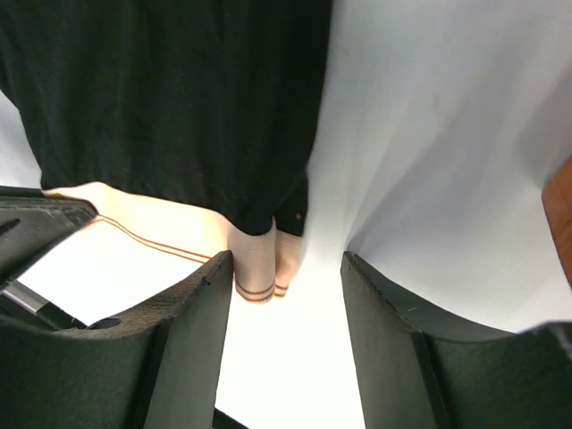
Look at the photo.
### Distance from camera to point (61, 406): does it exceed 3 cm? (Y/N)
Y.

### Distance from point (232, 79) to point (435, 260)? [centimeters] Roughly is fine. Leave out the unit.
10

### Estimate the distance between the camera and point (396, 256). [centimeters] Roughly is fine. Leave out the unit.
15

### From where this photo was taken, how far away is point (54, 147)? [centimeters] Roughly is fine. Leave out the unit.
19

### Which is nearest the camera out of point (17, 173) and point (435, 260)?
point (435, 260)

### Tell me the distance between point (54, 147) and point (17, 173). [centimeters] Roughly is fine. Leave out the unit.
8

### Tell me how far into the scene point (554, 199) sits, measured from the camera. [centimeters] Roughly is fine. Leave out the unit.
10

### What's the camera depth reading for point (232, 79)? [centimeters] Roughly is fine. Leave out the unit.
12

